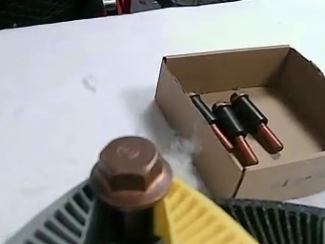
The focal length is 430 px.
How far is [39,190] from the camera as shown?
0.975 ft

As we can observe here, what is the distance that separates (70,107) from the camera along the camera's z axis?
358mm

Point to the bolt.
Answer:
(129, 170)

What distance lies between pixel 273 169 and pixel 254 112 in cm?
8.9

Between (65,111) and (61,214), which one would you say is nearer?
(61,214)

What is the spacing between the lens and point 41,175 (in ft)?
1.002

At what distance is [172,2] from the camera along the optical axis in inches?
73.12

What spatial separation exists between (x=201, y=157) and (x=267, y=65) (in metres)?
0.155

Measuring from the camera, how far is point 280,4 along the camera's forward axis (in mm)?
598

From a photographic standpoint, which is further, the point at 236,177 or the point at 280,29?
the point at 280,29

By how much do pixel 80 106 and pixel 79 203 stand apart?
10.35 inches

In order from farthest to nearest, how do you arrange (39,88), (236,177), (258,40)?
1. (258,40)
2. (39,88)
3. (236,177)

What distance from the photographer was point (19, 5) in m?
0.582

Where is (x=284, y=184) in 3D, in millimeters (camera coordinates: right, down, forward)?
(89, 45, 321)

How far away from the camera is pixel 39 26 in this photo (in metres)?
0.429

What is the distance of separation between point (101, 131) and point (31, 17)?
33.8 centimetres

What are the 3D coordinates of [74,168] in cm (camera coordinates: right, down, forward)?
(-6.4, 3.4, 31.6)

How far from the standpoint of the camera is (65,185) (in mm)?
304
